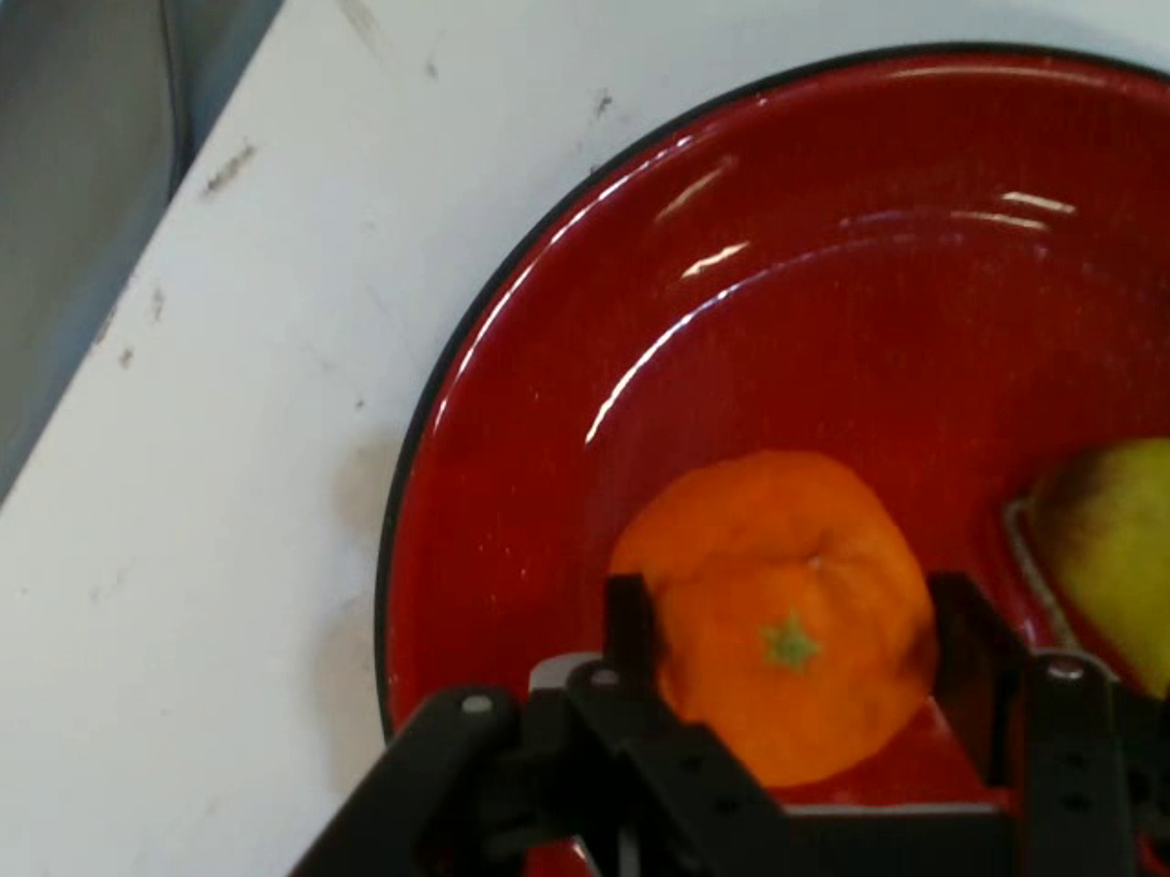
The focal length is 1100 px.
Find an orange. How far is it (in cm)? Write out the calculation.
Location: (781, 574)
Opposite edges: (723, 462), (846, 767)
Span in the image = √((846 − 723)² + (767 − 462)²) = 329 px
True span ≈ 5.5 cm
Distance from the camera = focal length × true span ÷ span in the image = 1100 × 5.5 ÷ 329 = 18.4 cm
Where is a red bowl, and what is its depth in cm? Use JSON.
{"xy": [887, 260], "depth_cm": 26.7}
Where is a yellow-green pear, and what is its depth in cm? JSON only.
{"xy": [1099, 512], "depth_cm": 22.7}
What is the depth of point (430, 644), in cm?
25.4
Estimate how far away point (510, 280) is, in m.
0.251
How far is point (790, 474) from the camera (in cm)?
18.8
